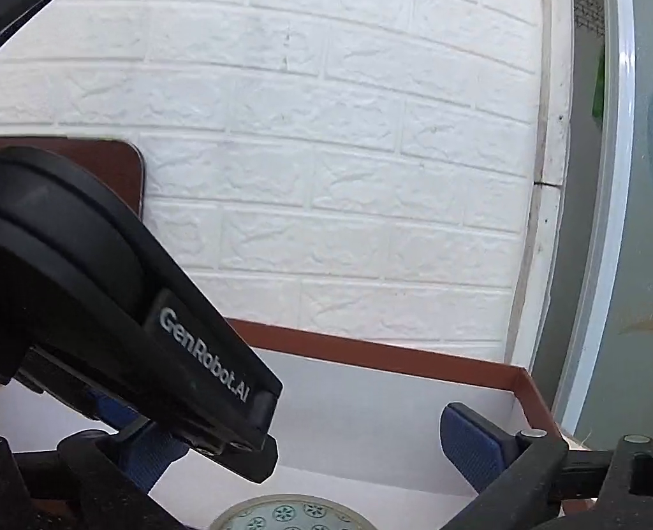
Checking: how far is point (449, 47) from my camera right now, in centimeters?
The camera is 60.1 cm from point (449, 47).
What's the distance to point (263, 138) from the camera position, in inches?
Roughly 21.7 in.
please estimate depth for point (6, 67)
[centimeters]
It's 44.0 cm away.
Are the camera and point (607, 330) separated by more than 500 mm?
yep
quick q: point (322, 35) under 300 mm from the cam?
nope
